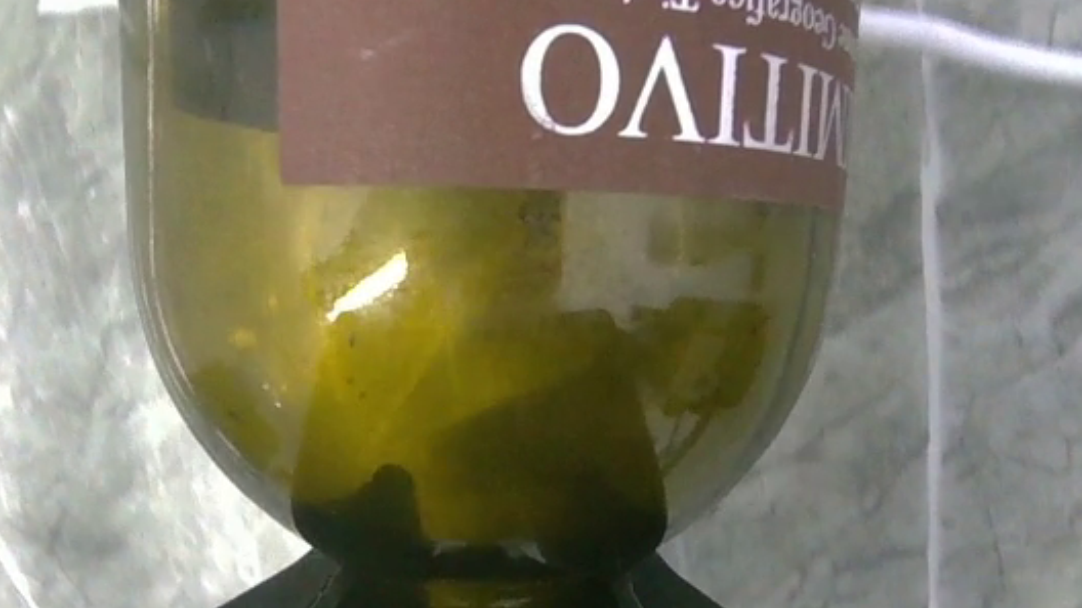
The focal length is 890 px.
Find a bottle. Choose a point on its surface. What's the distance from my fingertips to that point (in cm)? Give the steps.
Where the fingertips would meet: pixel (494, 515), depth ≈ 14.9 cm
Bottle: pixel (490, 119), depth ≈ 7.8 cm
Forward = object depth - fingertip depth = 7.8 - 14.9 = -7.1 cm
Right of the fingertips ≈ 0.2 cm
Down from the fingertips ≈ -4.4 cm
Distance = √(forward² + right² + down²) = √((-7.1)² + 0.2² + (-4.4)²) = 8.4 cm
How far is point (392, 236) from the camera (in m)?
0.08
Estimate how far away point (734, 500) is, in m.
0.15
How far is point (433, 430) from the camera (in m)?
0.09
